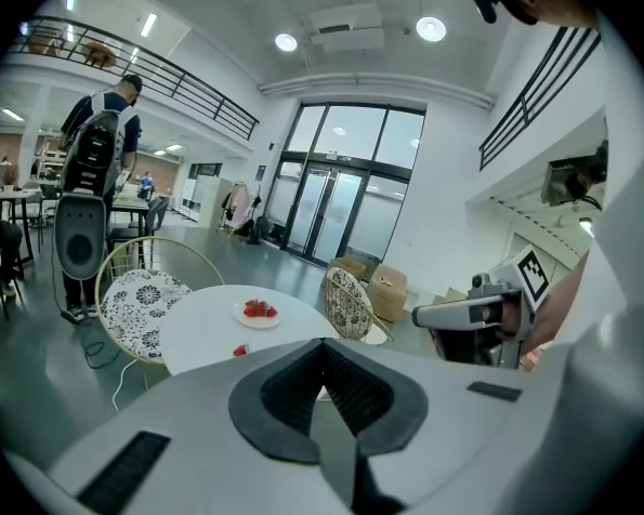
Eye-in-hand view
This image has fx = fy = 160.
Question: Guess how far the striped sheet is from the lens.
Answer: not in this picture

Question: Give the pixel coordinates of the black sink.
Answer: black sink not found

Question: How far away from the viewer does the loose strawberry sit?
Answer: ~0.30 metres

